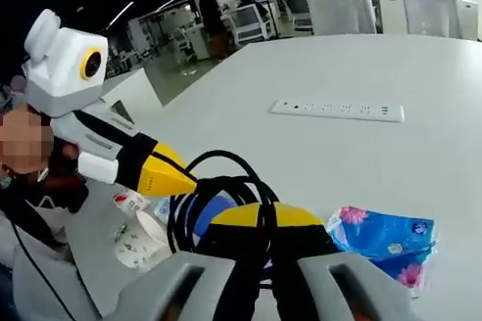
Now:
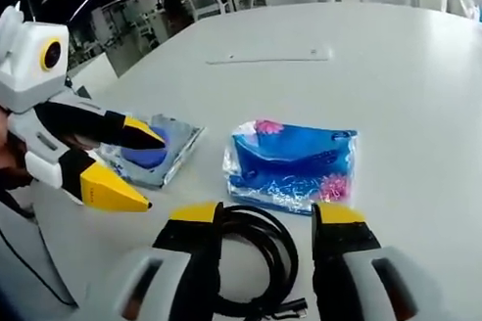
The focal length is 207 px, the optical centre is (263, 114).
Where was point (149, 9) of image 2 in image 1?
[187, 22]
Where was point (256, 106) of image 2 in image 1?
[333, 180]
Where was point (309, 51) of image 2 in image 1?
[379, 109]
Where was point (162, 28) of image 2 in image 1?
[201, 44]
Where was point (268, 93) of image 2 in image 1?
[344, 164]
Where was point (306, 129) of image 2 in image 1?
[387, 217]
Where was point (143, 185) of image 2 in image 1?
hidden
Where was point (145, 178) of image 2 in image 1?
hidden
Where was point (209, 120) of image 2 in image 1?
[281, 193]
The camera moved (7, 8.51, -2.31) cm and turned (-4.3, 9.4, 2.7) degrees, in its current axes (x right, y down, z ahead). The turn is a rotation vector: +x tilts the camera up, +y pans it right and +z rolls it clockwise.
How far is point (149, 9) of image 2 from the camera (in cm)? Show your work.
In image 1: (187, 22)
Lens distortion: too large to triangulate
Depth by eye ≈ 424.6 cm
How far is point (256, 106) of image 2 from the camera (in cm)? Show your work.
In image 1: (333, 180)
Lens distortion: too large to triangulate
Depth by eye ≈ 32.5 cm
